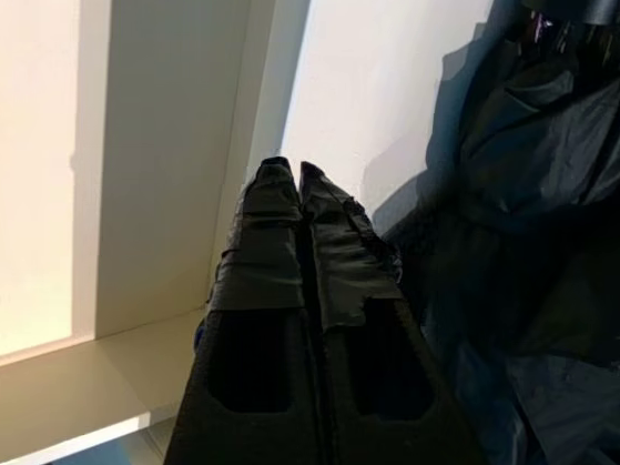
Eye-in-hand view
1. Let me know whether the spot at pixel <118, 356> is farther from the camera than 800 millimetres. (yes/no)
no
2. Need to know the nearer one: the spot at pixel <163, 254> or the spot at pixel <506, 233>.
the spot at pixel <506, 233>
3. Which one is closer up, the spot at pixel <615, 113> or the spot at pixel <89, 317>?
the spot at pixel <615, 113>
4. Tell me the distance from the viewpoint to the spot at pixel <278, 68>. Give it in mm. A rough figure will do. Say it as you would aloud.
two hundred forty-four millimetres
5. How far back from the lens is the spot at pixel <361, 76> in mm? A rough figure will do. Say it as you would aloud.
two hundred sixty-three millimetres
